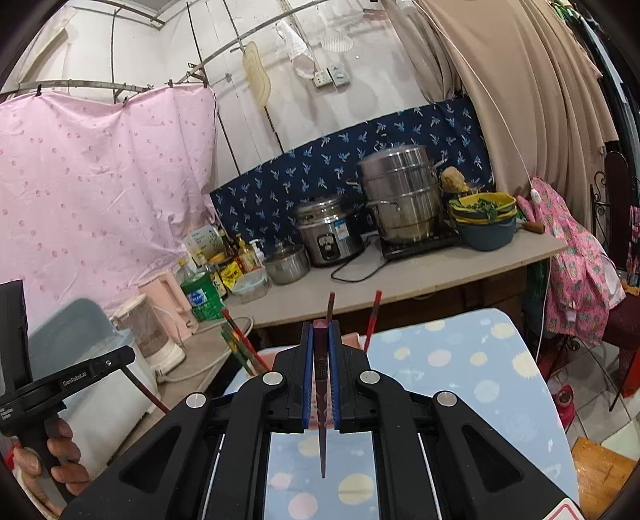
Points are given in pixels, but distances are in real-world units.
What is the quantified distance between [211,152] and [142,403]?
1272 mm

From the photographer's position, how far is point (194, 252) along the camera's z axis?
1126 mm

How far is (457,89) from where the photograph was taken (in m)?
0.809

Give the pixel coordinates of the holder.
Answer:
(352, 340)

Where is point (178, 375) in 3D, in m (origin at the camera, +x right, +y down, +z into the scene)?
(-0.395, 0.293, 0.555)

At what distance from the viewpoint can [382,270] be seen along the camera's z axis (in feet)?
2.663

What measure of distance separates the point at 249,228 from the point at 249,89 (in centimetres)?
81.4

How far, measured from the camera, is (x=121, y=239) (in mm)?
682

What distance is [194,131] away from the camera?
1.044 metres

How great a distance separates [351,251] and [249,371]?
690 mm

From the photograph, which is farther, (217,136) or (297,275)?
(217,136)

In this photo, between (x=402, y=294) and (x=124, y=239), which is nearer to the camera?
(x=402, y=294)

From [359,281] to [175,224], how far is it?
89.3 cm

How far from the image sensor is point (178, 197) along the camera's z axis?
101.6cm

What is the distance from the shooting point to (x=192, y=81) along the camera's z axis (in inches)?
37.67

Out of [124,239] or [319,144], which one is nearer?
[124,239]

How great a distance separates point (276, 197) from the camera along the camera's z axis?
1207 millimetres

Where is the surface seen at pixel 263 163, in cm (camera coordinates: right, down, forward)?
(-31.5, -57.6, 123.9)
